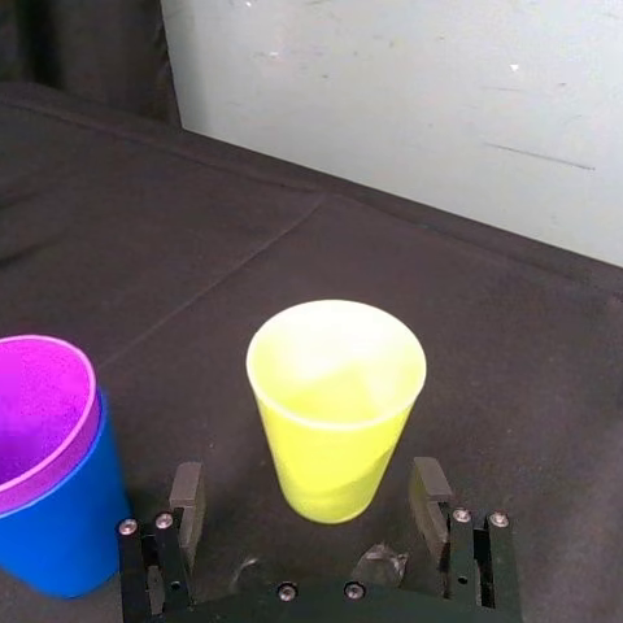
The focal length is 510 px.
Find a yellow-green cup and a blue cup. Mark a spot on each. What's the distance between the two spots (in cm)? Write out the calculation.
Yellow-green cup: at (335, 366), depth ≈ 22.2 cm
Blue cup: at (55, 541), depth ≈ 16.4 cm
Gap across the image ≈ 11.0 cm
Depth gap = 22.2 - 16.4 = 5.8 cm
Total distance = sqrt(gap across the image^2 + depth gap^2) = sqrt(11.0^2 + 5.8^2) = 12.4 cm
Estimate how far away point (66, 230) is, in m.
0.41
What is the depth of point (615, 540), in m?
0.21
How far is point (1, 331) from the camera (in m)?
0.32
